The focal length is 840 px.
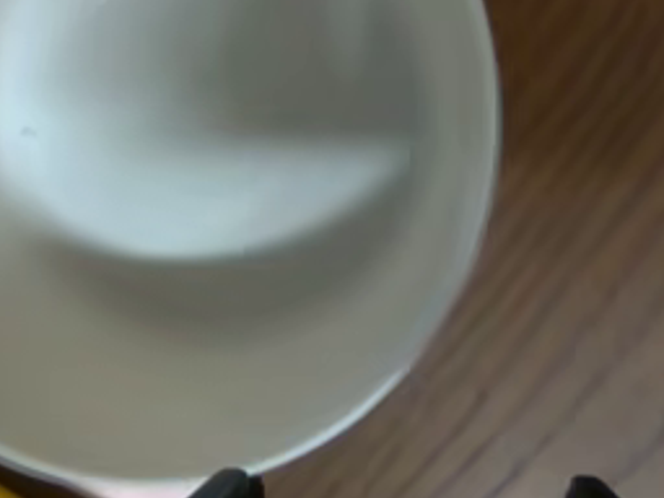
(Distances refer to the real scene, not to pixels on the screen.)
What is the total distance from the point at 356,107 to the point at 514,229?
0.040m

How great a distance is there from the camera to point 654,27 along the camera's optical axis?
0.506ft

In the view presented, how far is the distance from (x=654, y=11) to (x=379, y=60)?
0.176ft

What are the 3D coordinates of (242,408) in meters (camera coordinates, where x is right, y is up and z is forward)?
(-0.017, -0.031, 0.165)

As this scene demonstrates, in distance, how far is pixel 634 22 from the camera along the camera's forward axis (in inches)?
6.10

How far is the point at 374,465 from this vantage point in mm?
180

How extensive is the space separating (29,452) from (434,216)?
0.085m

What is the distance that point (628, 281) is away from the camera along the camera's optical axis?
16.3 cm

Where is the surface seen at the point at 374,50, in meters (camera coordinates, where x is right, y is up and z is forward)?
(0.009, 0.039, 0.166)

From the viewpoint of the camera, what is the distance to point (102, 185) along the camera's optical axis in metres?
0.181

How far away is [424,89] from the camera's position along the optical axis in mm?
166

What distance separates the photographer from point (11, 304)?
6.76 inches

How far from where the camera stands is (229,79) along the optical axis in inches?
6.83

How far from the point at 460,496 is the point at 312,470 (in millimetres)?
32

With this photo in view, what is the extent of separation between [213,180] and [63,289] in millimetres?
40

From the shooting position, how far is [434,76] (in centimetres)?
16.5

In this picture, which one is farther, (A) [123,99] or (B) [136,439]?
(A) [123,99]

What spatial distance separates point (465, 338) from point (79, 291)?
83 millimetres

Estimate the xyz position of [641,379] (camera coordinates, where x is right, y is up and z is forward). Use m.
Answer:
(0.063, -0.026, 0.165)

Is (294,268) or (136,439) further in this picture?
(294,268)
